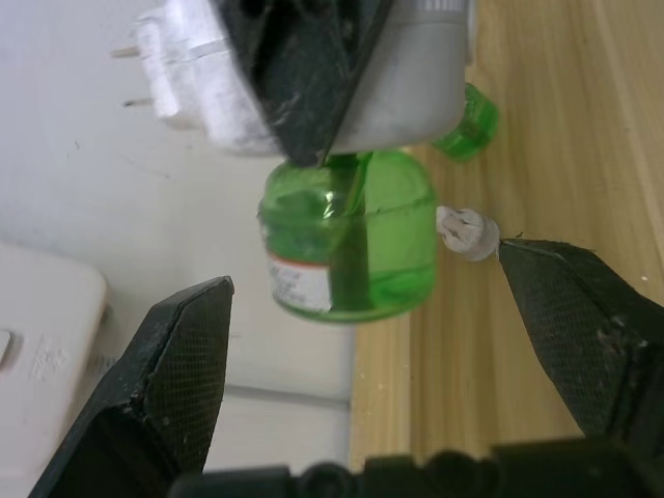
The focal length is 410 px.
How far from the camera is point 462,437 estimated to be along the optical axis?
0.681 ft

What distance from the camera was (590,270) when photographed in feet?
0.242

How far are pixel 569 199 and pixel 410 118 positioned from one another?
0.170m

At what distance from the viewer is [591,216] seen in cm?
19.4

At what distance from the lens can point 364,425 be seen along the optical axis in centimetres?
25.6

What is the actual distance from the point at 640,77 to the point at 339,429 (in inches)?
11.06

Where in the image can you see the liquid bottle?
[347, 250]

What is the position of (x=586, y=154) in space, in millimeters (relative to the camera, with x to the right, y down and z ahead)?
(128, -48, 206)

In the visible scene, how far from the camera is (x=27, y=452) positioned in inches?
6.20

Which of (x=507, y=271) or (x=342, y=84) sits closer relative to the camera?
(x=342, y=84)

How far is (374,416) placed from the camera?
25.3cm

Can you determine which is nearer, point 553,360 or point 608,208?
point 553,360

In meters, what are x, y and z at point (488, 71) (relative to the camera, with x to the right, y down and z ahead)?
(0.104, -0.121, 0.275)

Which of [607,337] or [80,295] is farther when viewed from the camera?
[80,295]

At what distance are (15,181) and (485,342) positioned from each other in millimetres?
276

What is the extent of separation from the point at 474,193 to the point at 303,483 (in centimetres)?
22.5

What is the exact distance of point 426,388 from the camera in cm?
23.1

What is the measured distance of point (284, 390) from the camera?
0.302 m
